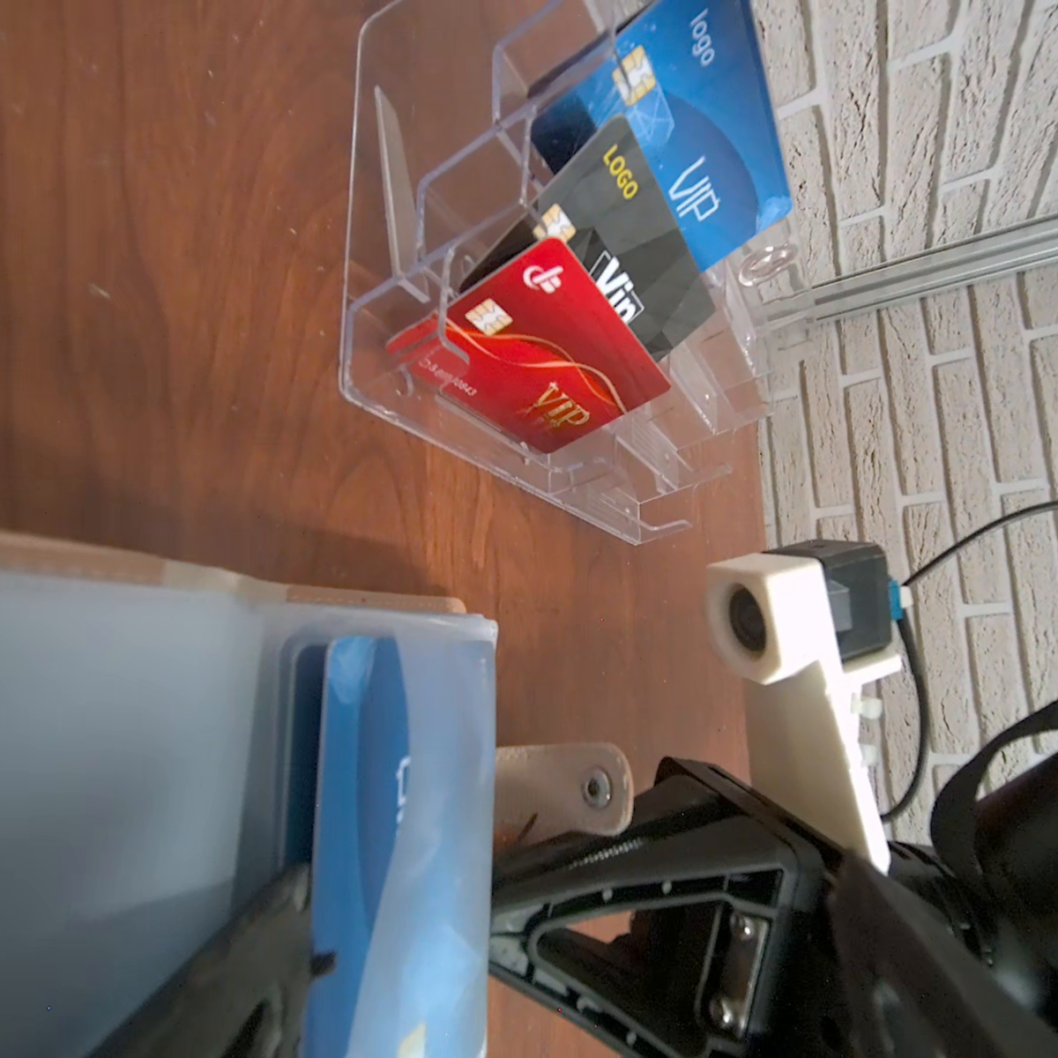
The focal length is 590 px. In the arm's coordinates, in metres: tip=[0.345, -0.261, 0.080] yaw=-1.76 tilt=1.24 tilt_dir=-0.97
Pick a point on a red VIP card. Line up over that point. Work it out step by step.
Red VIP card: at (543, 361)
Spot straight below the gripper: (289, 846)
Offset right in the picture ~ 0.044 m
Offset up in the picture ~ 0.121 m
Picture right, in the arm's axes = (cos(yaw), sin(yaw)) = (cos(-1.76), sin(-1.76)) = (-0.188, -0.982)
Picture up, in the arm's axes = (-sin(yaw), cos(yaw)) = (0.982, -0.188)
Move = offset right * picture right + offset up * picture up = 0.044 * (-0.188, -0.982) + 0.121 * (0.982, -0.188) = (0.111, -0.066) m
New position = tip + move = (0.345, -0.261) + (0.111, -0.066) = (0.456, -0.327) m
Distance to move = sqrt(0.111**2 + (-0.066)**2) = 0.129 m
Lined up before the move (within 0.02 m)? 0.129 >= 0.02, so no
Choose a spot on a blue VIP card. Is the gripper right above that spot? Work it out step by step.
Blue VIP card: at (684, 75)
Spot straight below the gripper: (289, 846)
Offset right in the picture ~ 0.024 m
Offset up in the picture ~ 0.176 m
Picture right, in the arm's axes = (cos(yaw), sin(yaw)) = (cos(-1.76), sin(-1.76)) = (-0.188, -0.982)
Picture up, in the arm's axes = (-sin(yaw), cos(yaw)) = (0.982, -0.188)
Move = offset right * picture right + offset up * picture up = 0.024 * (-0.188, -0.982) + 0.176 * (0.982, -0.188) = (0.168, -0.057) m
New position = tip + move = (0.345, -0.261) + (0.168, -0.057) = (0.513, -0.318) m
Distance to move = sqrt(0.168**2 + (-0.057)**2) = 0.177 m
Lined up (within 0.02 m)? 0.177 >= 0.02, so no
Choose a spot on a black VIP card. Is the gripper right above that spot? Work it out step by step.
Black VIP card: at (602, 204)
Spot straight below the gripper: (289, 846)
Offset right in the picture ~ 0.019 m
Offset up in the picture ~ 0.141 m
Picture right, in the arm's axes = (cos(yaw), sin(yaw)) = (cos(-1.76), sin(-1.76)) = (-0.188, -0.982)
Picture up, in the arm's axes = (-sin(yaw), cos(yaw)) = (0.982, -0.188)
Move = offset right * picture right + offset up * picture up = 0.019 * (-0.188, -0.982) + 0.141 * (0.982, -0.188) = (0.135, -0.045) m
New position = tip + move = (0.345, -0.261) + (0.135, -0.045) = (0.480, -0.306) m
Distance to move = sqrt(0.135**2 + (-0.045)**2) = 0.142 m
Lined up (within 0.02 m)? 0.142 >= 0.02, so no
